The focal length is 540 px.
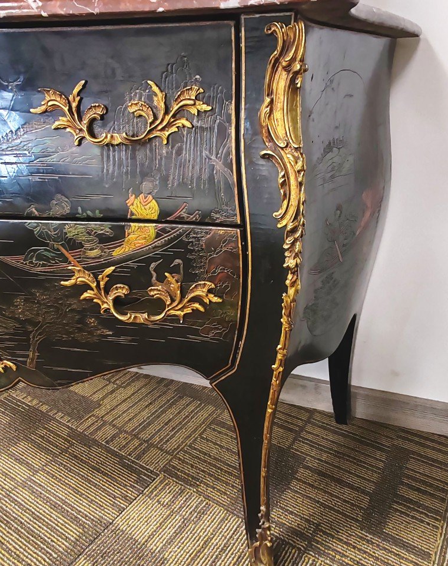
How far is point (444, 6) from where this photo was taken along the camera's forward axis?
93 centimetres

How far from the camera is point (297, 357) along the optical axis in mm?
806

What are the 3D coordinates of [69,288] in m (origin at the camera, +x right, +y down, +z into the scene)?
(-0.22, 0.01, 0.76)

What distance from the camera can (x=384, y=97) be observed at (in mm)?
918

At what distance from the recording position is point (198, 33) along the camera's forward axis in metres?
0.61

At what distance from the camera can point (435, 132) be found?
3.30 ft

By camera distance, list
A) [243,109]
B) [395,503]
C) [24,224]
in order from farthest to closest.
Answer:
[395,503] → [24,224] → [243,109]

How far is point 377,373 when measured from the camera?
1.20 metres

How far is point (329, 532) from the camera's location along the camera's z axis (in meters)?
0.92

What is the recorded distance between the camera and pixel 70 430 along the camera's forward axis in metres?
1.18

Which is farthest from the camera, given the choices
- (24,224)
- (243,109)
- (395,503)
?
(395,503)

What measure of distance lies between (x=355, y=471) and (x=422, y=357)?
0.92 ft

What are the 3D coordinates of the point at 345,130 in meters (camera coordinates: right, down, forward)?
(0.17, -0.21, 0.75)

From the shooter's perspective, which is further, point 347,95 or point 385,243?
point 385,243

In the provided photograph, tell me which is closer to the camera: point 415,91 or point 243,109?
point 243,109

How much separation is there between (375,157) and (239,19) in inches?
15.0

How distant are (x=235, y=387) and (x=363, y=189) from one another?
359 millimetres

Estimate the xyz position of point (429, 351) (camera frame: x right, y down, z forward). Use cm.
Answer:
(43, 14, 115)

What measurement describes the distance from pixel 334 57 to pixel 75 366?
57cm

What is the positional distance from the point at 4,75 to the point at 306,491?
835 millimetres

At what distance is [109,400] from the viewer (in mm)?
1284

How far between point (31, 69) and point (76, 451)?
75 cm

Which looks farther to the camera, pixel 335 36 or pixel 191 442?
pixel 191 442
